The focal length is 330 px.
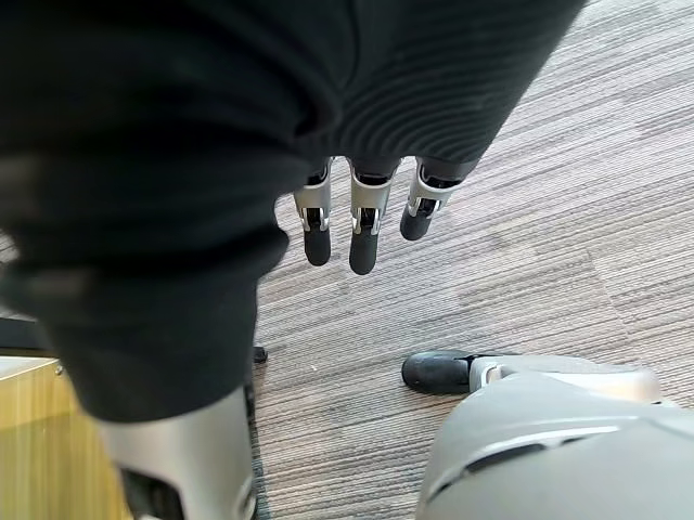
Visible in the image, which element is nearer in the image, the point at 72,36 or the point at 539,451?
the point at 72,36

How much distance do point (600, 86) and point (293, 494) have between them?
32.79 inches

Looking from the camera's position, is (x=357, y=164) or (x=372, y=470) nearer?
(x=357, y=164)

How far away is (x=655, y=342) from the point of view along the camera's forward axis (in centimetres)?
44.4

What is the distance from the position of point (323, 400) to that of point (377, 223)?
0.452 meters

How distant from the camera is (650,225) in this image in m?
0.475

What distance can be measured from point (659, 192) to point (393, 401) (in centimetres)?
50.8

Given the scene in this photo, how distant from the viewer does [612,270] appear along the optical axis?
1.564ft

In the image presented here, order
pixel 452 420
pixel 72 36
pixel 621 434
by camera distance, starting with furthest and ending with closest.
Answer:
pixel 452 420, pixel 621 434, pixel 72 36

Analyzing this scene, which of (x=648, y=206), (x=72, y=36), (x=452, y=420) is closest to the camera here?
(x=72, y=36)

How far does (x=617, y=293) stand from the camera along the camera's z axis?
0.469 metres

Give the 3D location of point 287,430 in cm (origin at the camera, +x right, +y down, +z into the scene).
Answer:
(-8.7, 26.8, 55.2)

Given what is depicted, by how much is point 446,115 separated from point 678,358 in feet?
1.916

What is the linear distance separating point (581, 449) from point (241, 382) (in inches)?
4.65

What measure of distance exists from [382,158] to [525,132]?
592 mm

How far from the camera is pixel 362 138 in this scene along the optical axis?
0.074m

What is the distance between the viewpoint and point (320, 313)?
0.581 m

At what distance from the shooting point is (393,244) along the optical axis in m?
0.573

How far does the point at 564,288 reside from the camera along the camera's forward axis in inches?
19.23

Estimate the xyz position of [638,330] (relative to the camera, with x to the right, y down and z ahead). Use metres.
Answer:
(0.415, 0.082, 0.452)

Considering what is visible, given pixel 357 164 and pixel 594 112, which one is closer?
pixel 357 164

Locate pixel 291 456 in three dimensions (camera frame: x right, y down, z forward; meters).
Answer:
(-0.080, 0.306, 0.541)

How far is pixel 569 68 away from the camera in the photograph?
55.3 centimetres
